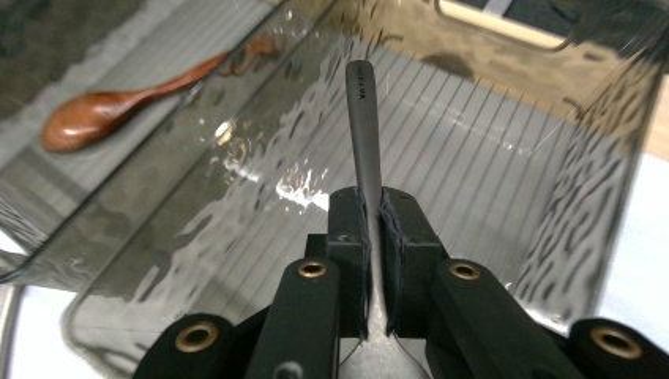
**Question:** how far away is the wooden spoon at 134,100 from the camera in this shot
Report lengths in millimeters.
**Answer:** Looks like 243 millimeters.

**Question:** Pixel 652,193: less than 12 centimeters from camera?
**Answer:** No

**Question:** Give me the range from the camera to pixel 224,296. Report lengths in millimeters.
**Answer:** Somewhere near 192 millimeters.

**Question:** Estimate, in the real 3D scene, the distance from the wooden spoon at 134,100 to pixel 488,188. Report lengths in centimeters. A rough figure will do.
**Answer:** Straight line: 25 centimeters.

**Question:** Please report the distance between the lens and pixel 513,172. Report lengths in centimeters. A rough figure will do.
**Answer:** Around 21 centimeters.

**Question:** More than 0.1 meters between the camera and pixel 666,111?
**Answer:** Yes

